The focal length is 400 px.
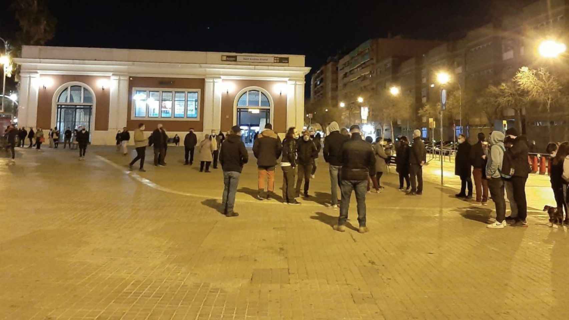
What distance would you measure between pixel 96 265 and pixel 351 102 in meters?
73.5

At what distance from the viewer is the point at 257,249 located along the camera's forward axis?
606 centimetres

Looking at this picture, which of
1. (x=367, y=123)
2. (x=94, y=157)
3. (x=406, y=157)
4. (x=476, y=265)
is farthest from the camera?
(x=367, y=123)

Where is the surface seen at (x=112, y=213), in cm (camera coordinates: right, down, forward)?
(-360, 112, 832)

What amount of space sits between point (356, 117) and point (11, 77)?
52355 mm

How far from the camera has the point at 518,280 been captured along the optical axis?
192 inches

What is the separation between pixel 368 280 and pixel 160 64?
35.3 metres

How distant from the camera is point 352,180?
702 cm

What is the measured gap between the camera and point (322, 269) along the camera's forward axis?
17.0 feet

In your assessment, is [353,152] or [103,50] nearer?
[353,152]

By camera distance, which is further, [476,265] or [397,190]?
[397,190]

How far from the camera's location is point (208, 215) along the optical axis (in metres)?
8.45

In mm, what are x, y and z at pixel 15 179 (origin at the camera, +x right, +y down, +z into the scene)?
(-8639, 617, 12758)

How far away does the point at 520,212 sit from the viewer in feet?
25.4

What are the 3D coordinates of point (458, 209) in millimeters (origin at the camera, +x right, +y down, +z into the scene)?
(4272, 1206, 9727)

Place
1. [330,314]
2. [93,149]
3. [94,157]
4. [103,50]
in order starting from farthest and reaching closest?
[103,50]
[93,149]
[94,157]
[330,314]

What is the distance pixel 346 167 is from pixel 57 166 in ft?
47.6

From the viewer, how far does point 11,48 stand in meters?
41.2

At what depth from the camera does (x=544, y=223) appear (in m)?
8.13

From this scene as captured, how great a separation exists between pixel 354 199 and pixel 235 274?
662 centimetres

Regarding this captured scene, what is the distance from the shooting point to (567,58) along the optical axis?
29.1 metres

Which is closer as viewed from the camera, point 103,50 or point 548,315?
point 548,315

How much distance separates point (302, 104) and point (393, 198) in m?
27.6
